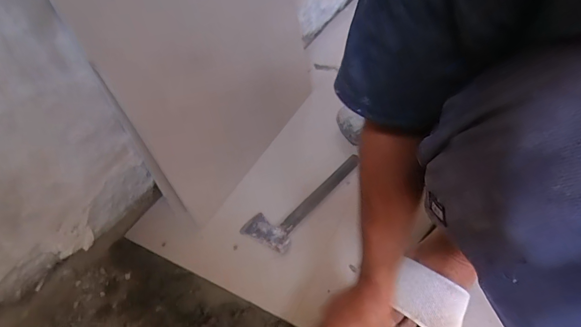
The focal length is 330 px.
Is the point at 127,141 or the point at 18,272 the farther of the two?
the point at 127,141

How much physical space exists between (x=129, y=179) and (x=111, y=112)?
131mm

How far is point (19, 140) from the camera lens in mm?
375

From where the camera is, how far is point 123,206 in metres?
0.559

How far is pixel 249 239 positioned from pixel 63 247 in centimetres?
29.3

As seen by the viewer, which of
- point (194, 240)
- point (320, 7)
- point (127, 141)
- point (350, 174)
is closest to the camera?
point (127, 141)

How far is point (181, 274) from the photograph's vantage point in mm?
541

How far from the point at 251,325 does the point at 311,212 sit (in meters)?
0.217

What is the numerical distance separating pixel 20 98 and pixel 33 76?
0.031 m

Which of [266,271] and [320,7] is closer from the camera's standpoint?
[266,271]

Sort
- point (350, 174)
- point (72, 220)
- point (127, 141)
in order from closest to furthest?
point (72, 220)
point (127, 141)
point (350, 174)

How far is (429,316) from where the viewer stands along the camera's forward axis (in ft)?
1.456

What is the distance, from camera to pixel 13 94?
0.366 m

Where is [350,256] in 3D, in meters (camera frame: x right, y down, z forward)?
(0.096, 0.153, 0.548)

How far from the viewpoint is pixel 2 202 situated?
378 millimetres

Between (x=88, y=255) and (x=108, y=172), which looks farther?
(x=88, y=255)

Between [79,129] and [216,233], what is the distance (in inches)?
11.41

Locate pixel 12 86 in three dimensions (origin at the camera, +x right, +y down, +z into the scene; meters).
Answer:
(-0.326, -0.090, 0.363)

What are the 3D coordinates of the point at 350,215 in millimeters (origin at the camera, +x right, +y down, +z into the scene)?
(106, 94, 605)

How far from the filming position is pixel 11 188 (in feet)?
1.257

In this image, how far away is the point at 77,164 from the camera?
449 mm

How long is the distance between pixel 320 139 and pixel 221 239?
34.3 cm

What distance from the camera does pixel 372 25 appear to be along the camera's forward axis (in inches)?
10.51
